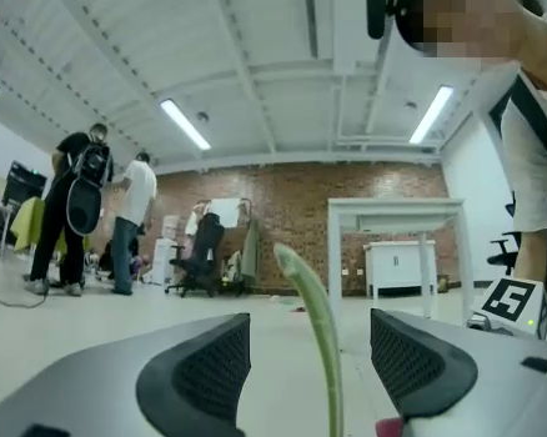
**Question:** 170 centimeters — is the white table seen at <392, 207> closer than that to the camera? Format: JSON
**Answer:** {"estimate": true}

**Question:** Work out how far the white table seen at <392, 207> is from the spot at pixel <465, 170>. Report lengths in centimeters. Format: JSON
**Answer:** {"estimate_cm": 293.6}

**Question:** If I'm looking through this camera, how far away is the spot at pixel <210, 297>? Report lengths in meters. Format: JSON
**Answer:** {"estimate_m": 2.440}

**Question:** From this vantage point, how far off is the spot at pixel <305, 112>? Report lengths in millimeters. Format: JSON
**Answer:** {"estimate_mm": 2864}

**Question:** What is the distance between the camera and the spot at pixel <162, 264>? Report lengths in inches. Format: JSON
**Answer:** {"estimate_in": 129.3}

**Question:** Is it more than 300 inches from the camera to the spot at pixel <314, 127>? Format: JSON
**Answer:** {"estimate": false}

